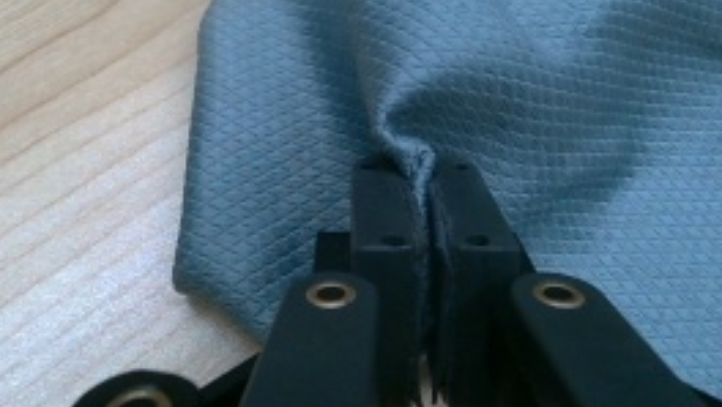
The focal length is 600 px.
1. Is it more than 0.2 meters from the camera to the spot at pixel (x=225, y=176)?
No.
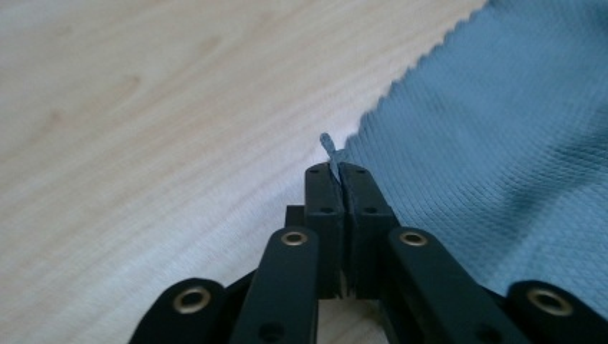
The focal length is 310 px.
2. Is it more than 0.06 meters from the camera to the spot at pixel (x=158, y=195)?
Yes.
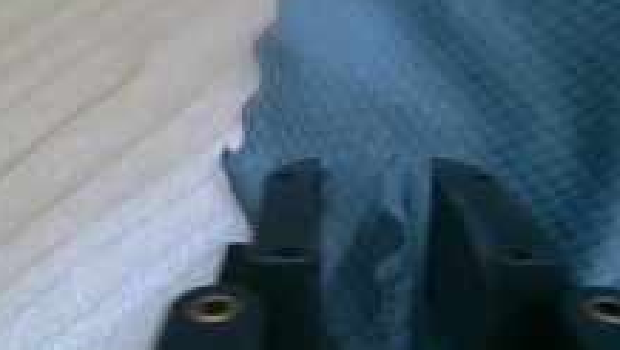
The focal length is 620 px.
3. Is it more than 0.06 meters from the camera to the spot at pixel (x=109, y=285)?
Yes.
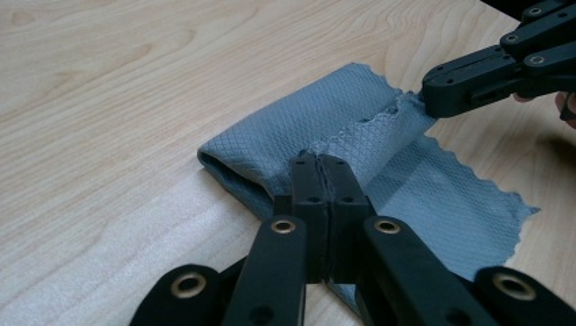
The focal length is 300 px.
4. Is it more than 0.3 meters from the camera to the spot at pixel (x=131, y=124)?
No.
